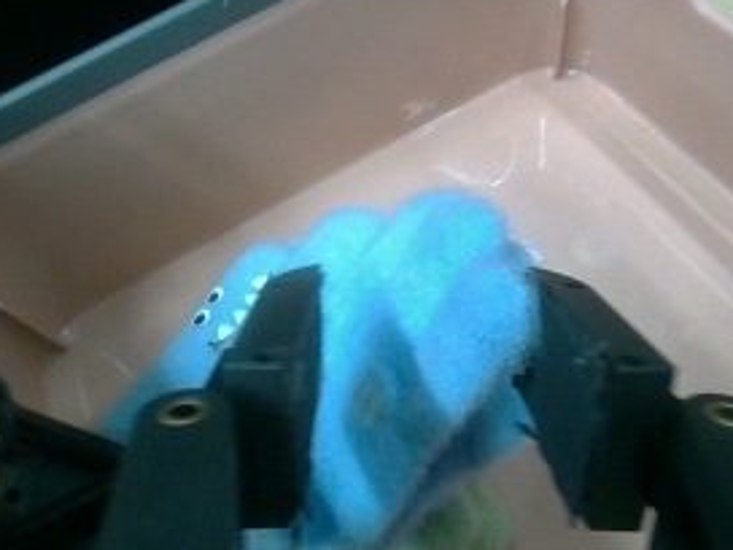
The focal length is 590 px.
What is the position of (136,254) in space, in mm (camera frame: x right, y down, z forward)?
(-87, -8, 221)

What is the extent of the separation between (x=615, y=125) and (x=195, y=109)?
15.5cm

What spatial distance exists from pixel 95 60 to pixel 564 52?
0.568 ft

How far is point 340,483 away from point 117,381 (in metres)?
0.13

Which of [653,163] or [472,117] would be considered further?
[472,117]

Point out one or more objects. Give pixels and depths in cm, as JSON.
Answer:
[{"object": "blurred blue glove", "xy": [413, 319], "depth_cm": 12.4}]

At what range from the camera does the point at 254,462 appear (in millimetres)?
75

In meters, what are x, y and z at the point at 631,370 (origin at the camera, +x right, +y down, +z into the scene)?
(0.032, 0.012, 0.071)

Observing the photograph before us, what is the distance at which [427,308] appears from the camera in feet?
0.41

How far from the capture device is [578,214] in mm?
211

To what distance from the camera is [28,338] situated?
21.1 centimetres

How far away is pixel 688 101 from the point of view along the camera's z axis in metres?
0.20

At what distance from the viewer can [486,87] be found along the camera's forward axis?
0.24 meters

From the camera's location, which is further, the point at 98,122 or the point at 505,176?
the point at 505,176

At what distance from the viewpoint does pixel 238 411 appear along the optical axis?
0.241ft

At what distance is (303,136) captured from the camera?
0.22 m

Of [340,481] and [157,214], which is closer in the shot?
[340,481]
